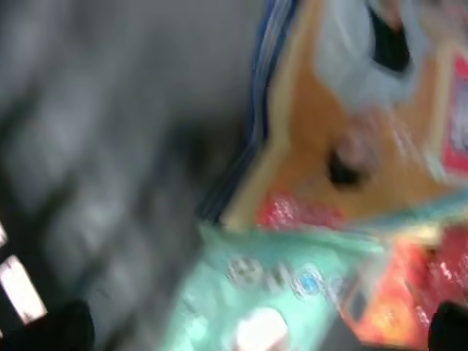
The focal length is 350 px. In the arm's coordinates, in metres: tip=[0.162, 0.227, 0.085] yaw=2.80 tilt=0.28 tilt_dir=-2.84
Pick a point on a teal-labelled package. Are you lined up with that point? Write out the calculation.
Teal-labelled package: at (256, 308)
Spot straight below the gripper: (229, 249)
Error right in the image: about 0.011 m
Error up in the image: about -0.027 m
Image right, in the arm's axes = (cos(yaw), sin(yaw)) = (cos(2.80), sin(2.80)) = (-0.942, 0.335)
Image up, in the arm's axes = (-sin(yaw), cos(yaw)) = (-0.335, -0.942)
Move = error right * image right + error up * image up = 0.011 * (-0.942, 0.335) + (-0.027) * (-0.335, -0.942) = (-0.001, 0.029) m
Target = tip + move = (0.162, 0.227) + (-0.001, 0.029) = (0.161, 0.256) m
Distance to move = sqrt((-0.001)^2 + 0.029^2) = 0.029 m
Lined up (within 0.02 m)? 0.029 >= 0.02, so no
